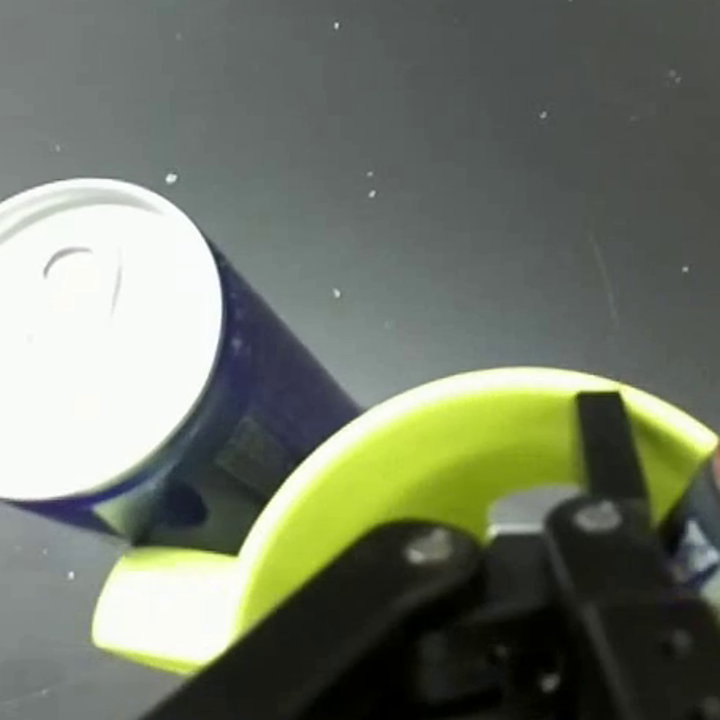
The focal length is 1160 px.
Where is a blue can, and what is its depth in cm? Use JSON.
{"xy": [121, 399], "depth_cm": 16.7}
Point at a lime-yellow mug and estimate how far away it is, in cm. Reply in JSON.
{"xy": [466, 439], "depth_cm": 16.5}
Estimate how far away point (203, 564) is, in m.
0.18
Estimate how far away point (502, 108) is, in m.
0.30
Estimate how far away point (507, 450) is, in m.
0.17
